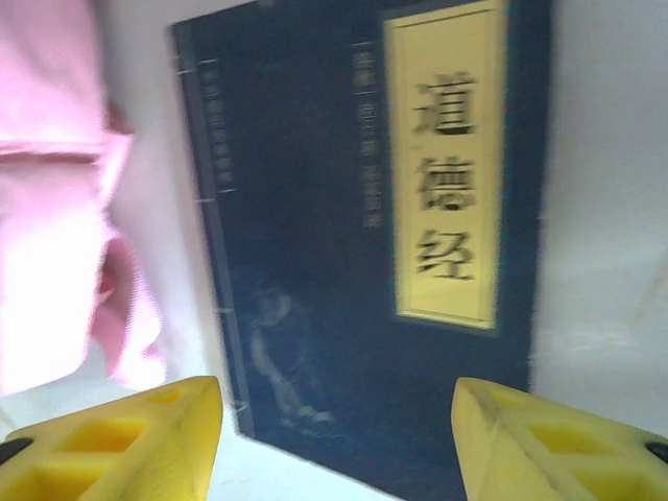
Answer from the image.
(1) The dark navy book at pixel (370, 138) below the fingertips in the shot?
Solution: No.
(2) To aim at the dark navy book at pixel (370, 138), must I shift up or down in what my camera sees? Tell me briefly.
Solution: Needs to go up.
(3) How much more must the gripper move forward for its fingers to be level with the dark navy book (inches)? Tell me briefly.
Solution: Looks like 2.5 inches.
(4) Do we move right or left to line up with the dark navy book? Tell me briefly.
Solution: My answer: right.
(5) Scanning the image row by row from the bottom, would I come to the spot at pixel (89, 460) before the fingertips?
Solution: Yes.
